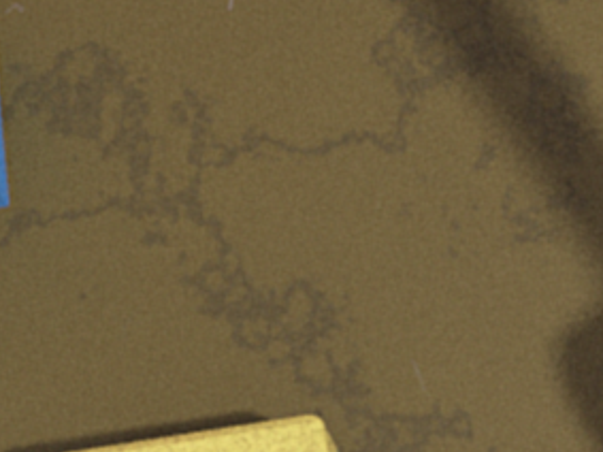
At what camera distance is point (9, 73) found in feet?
1.951

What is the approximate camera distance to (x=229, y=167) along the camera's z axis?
0.581m

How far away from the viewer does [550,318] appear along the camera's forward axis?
22.05 inches

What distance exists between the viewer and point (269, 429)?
0.526m
